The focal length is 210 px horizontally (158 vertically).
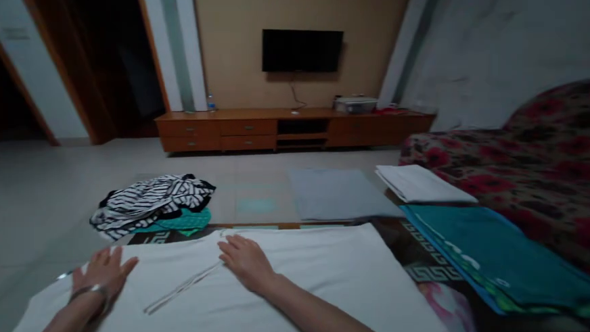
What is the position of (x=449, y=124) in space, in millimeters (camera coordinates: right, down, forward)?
(1318, -496, 2004)

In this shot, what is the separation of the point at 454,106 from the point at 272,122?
1.548 metres

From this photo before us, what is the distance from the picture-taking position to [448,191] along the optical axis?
2.544ft

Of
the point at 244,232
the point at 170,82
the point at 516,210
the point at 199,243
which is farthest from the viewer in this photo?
the point at 170,82

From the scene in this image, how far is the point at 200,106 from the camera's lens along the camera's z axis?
1963 millimetres

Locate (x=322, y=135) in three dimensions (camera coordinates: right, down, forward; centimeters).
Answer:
(24.7, -38.5, 201.5)

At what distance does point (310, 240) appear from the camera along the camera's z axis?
1.775 feet

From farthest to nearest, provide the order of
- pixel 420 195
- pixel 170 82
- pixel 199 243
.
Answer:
pixel 170 82 > pixel 420 195 > pixel 199 243

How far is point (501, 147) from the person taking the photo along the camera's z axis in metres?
1.287

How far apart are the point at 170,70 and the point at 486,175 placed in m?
2.361

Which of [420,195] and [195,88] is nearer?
[420,195]

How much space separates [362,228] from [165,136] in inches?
73.19

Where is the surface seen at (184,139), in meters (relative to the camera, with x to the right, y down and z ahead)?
(-1.007, -0.325, 1.774)

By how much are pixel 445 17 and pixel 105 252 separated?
277.6cm

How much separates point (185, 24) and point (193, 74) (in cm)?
49.4

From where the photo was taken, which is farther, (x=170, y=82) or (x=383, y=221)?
(x=170, y=82)

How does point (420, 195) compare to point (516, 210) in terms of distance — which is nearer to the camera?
point (420, 195)

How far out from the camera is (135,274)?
0.411 m

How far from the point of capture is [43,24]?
4.072 ft

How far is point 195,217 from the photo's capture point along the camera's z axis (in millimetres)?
591

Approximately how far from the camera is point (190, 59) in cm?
167.0

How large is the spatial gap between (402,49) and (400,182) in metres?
2.109

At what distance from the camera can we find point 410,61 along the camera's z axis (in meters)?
2.084
